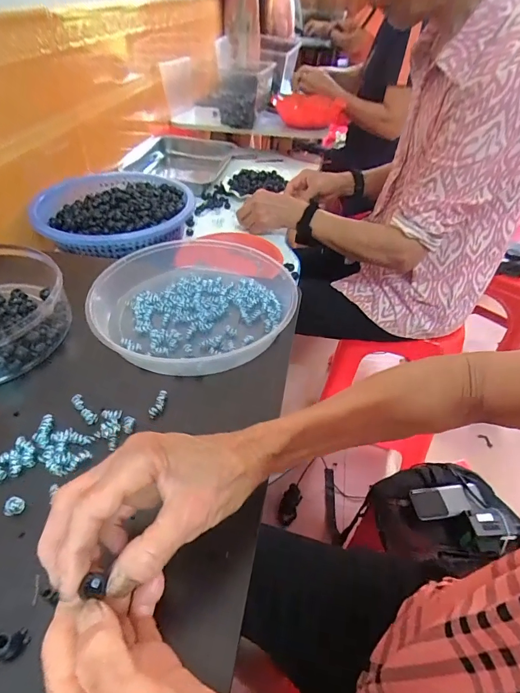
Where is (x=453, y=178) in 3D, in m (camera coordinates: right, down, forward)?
(0.290, -0.252, 0.585)

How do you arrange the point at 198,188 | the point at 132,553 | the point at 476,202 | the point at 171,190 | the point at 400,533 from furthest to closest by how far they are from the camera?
the point at 198,188
the point at 171,190
the point at 400,533
the point at 476,202
the point at 132,553

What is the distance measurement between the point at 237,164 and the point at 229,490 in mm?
1161

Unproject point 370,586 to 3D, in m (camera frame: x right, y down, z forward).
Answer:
(0.129, 0.280, 0.455)

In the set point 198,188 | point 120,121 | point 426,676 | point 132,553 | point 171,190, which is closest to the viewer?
point 132,553

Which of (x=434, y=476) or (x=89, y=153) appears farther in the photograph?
(x=89, y=153)

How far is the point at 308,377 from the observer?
1480mm

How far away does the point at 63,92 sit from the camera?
3.879 ft

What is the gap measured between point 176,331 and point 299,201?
19.07 inches

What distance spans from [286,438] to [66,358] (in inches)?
11.22

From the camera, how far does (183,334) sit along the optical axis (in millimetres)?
442

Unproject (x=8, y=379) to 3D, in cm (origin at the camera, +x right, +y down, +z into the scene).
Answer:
(-25.4, 3.3, 39.5)

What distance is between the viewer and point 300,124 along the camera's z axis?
1191 mm

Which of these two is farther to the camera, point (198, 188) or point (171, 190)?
point (198, 188)

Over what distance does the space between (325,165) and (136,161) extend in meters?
0.609

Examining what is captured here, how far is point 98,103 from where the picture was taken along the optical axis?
1225 millimetres

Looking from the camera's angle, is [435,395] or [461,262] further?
[461,262]

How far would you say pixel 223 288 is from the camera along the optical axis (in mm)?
507

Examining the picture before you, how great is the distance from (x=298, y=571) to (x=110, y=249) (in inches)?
21.46

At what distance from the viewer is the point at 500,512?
0.666m

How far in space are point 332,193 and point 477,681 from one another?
86.0 cm

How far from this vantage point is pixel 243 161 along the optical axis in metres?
1.182

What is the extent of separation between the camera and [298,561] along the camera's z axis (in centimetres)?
47.8
